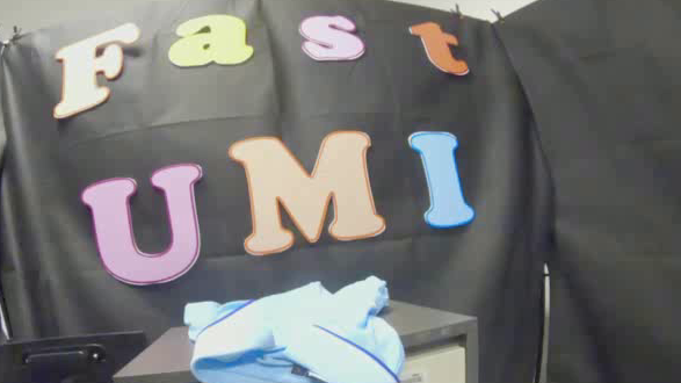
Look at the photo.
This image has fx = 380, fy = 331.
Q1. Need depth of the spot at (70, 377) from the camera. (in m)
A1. 0.446 metres.

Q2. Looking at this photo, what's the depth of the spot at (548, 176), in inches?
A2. 42.2 inches.

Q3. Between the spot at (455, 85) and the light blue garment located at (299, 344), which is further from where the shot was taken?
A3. The spot at (455, 85).

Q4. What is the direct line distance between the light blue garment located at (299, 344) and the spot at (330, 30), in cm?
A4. 103.5 centimetres.

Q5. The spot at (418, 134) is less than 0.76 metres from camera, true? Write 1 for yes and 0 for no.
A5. 0

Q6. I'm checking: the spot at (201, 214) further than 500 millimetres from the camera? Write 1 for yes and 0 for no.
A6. 1

